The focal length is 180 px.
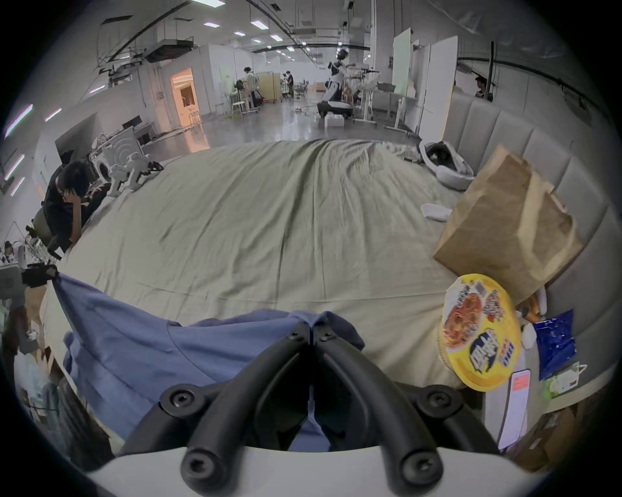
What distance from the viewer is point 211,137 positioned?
3.033 m

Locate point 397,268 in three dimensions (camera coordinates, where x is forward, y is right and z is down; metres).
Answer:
(0.310, 0.156, 0.036)

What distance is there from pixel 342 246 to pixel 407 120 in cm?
401.9

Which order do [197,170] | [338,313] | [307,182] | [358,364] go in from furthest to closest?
[197,170], [307,182], [338,313], [358,364]

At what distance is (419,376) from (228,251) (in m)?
0.394

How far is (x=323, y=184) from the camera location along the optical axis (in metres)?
0.483

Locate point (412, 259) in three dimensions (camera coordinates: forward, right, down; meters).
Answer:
(0.320, 0.194, 0.020)

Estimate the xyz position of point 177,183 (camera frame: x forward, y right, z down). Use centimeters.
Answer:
(56.1, -51.7, -25.3)

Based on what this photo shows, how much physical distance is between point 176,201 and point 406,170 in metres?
0.775

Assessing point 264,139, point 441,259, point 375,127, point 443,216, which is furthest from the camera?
point 375,127

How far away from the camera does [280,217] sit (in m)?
0.397

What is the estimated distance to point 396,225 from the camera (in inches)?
14.92

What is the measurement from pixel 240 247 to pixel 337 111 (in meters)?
3.744

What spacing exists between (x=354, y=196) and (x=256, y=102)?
21.177 feet

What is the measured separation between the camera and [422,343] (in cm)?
22.3

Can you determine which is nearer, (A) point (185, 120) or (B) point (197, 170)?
(B) point (197, 170)

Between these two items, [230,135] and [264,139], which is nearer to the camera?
[264,139]

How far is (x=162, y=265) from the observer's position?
0.318 m

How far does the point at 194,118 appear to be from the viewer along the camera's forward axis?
15.025 feet

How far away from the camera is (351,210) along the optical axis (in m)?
0.410

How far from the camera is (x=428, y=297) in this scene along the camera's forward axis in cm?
27.0

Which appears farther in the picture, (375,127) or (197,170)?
(375,127)

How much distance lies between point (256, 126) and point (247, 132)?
0.442 m
